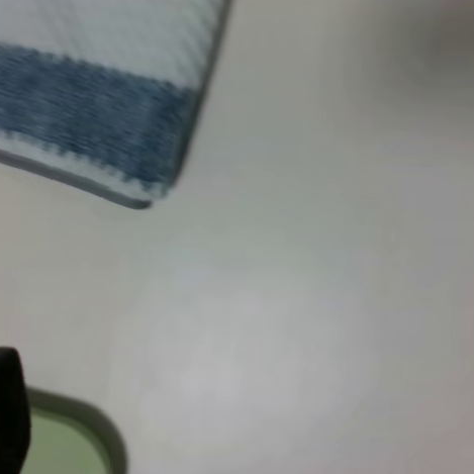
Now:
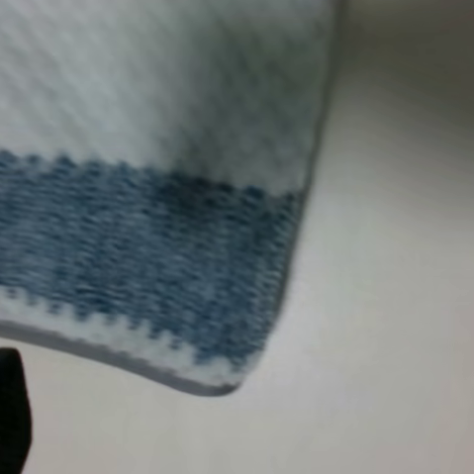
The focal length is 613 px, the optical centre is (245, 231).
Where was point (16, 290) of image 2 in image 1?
[26, 135]
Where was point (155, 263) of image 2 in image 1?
[108, 122]
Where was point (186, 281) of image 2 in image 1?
[124, 133]
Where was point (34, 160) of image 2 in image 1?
[50, 56]
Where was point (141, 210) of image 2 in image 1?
[105, 90]
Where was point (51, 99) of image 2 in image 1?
[65, 21]
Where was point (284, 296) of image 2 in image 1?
[179, 153]
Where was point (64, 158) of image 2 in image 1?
[67, 56]
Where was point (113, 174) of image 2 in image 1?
[93, 68]
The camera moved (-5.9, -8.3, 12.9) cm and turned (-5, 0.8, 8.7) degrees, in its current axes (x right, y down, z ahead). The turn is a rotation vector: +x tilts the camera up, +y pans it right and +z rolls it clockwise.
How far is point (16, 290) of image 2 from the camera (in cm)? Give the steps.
In image 1: (26, 135)
Lens distortion: small
With the camera's turn undone = (26, 135) rotated by (5, -0.8, -8.7) degrees = (-4, 115)
Shift in y = 115 - 290 = -175 px
Pixels from centre = 115 - 231 = -116 px
Depth = (focal length * move down - pixels from centre * move ahead) / shift = (613 * (-8.3) - (-116) * 12.9) / (-175) = (-5087.9 - (-1496.4)) / (-175) = -3591.5 / (-175) = 20.5 cm
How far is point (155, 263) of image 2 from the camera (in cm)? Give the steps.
In image 1: (108, 122)
Lens distortion: small
With the camera's turn undone = (108, 122) rotated by (5, -0.8, -8.7) degrees = (77, 89)
Shift in y = 89 - 263 = -174 px
Pixels from centre = 89 - 231 = -142 px
Depth = (focal length * move down - pixels from centre * move ahead) / shift = (613 * (-8.3) - (-142) * 12.9) / (-174) = (-5087.9 - (-1831.8)) / (-174) = -3256.1 / (-174) = 18.7 cm
